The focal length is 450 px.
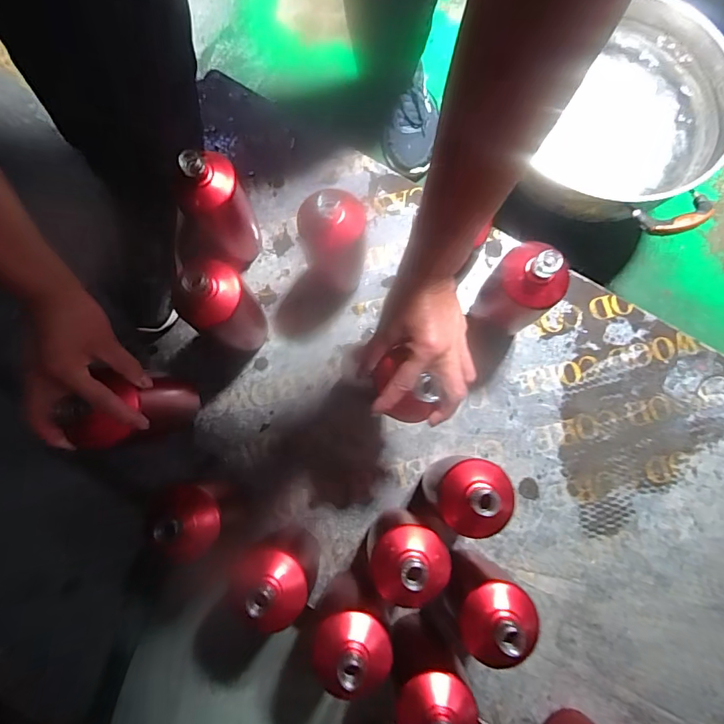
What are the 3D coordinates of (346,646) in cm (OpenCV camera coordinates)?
(-1.5, 27.2, 43.1)

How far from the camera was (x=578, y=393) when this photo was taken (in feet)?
2.15

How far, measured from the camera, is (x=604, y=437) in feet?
2.10

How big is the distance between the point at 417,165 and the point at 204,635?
0.85m

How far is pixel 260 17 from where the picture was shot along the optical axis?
0.88 m

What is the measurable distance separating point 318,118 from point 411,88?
18.5 cm

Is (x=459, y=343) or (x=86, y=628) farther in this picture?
(x=86, y=628)

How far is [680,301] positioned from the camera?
2.550 feet

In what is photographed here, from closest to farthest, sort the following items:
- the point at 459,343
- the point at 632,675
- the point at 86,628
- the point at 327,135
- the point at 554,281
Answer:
the point at 459,343
the point at 554,281
the point at 632,675
the point at 86,628
the point at 327,135

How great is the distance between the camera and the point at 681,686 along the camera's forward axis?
0.57 meters

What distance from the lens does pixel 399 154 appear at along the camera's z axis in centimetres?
80.0

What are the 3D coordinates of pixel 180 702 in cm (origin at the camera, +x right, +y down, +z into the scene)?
(-26.8, 50.3, 66.4)

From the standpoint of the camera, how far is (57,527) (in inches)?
28.81

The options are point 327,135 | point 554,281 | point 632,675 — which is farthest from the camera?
point 327,135

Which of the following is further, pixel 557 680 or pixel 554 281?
pixel 557 680

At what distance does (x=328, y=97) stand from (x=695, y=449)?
0.85 metres

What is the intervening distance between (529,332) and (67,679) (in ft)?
2.77

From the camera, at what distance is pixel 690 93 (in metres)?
0.67

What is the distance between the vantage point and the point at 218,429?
64.1 cm

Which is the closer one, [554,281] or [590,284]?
[554,281]

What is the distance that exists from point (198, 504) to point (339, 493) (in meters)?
0.22

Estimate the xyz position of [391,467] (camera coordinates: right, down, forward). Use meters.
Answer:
(0.041, 0.148, 0.635)

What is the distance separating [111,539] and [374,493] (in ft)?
1.58
